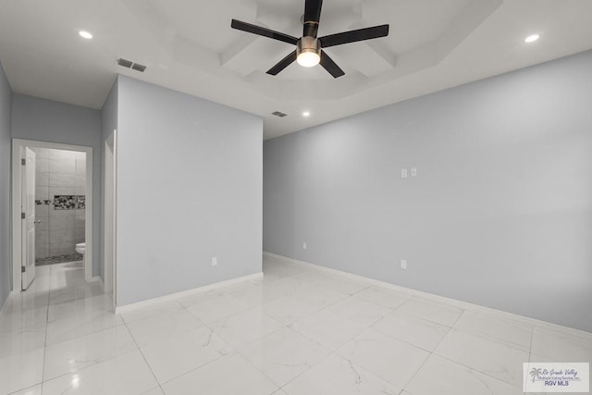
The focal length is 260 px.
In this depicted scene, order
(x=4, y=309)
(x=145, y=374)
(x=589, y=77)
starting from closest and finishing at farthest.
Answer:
1. (x=145, y=374)
2. (x=589, y=77)
3. (x=4, y=309)

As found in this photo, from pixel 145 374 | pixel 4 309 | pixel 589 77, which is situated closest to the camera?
pixel 145 374

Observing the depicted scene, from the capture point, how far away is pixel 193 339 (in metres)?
2.38

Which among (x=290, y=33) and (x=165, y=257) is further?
(x=165, y=257)

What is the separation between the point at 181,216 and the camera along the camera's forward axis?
3406 mm

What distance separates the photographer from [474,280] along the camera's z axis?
9.91 feet

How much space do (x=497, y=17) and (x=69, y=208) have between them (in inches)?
296

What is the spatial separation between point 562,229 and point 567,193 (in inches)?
13.9

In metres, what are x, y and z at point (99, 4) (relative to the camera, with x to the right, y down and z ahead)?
(-1.47, -1.44, 1.94)

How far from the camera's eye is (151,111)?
3.17 metres

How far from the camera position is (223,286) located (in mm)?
3799

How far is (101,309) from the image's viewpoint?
300cm

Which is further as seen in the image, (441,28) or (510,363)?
(441,28)

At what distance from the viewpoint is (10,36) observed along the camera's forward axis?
7.45 ft

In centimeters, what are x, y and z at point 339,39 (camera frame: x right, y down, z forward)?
(33, -122, 201)

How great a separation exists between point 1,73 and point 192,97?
1.87m

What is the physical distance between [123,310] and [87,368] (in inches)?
41.3

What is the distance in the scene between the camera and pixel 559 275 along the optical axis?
2.53 metres

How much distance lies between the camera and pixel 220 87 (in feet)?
10.7

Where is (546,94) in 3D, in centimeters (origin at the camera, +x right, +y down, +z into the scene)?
(251, -103, 261)

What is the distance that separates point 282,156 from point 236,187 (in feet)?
6.02

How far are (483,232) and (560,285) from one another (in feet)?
2.50

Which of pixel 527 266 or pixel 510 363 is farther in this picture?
pixel 527 266
